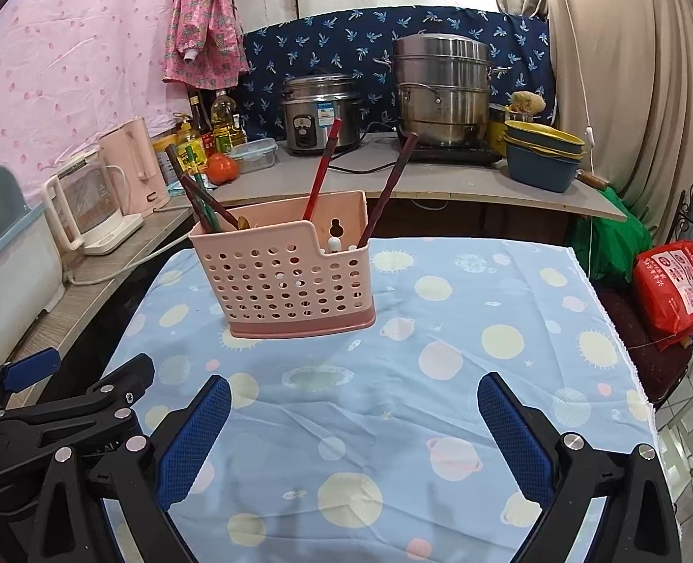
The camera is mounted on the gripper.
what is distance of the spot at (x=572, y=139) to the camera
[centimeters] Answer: around 59.4 centimetres
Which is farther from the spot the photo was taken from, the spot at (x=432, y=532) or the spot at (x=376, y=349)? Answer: the spot at (x=376, y=349)
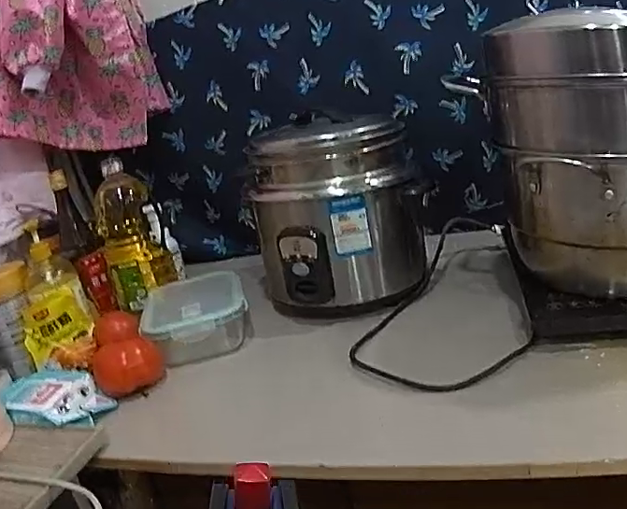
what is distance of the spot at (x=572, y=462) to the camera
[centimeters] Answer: around 44.4 centimetres
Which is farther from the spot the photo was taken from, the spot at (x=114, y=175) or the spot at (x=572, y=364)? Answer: the spot at (x=114, y=175)
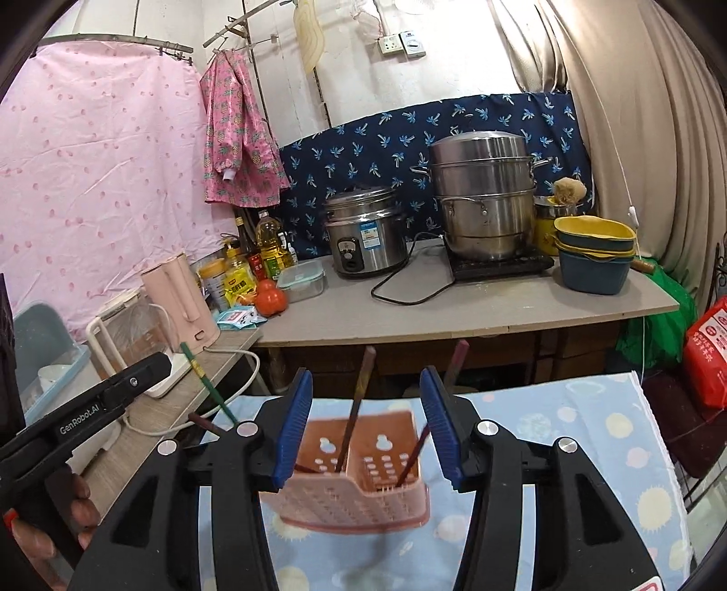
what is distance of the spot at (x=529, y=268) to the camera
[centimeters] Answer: around 62.9 centimetres
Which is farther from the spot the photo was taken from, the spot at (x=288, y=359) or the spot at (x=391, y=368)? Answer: the spot at (x=288, y=359)
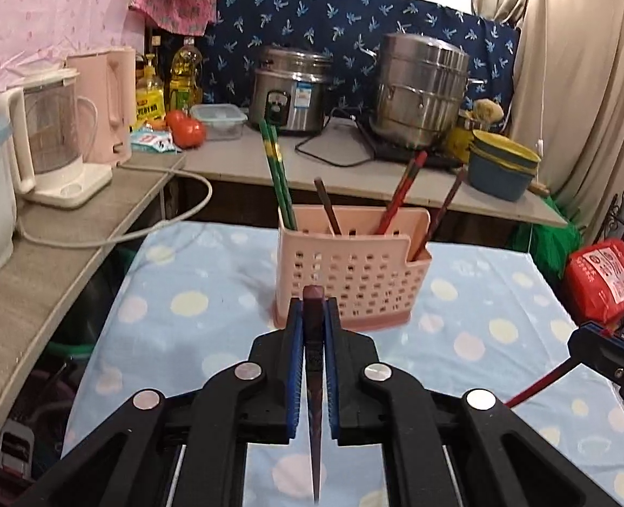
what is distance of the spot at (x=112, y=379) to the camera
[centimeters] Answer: around 30.1 centimetres
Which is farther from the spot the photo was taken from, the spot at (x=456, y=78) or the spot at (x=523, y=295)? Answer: the spot at (x=456, y=78)
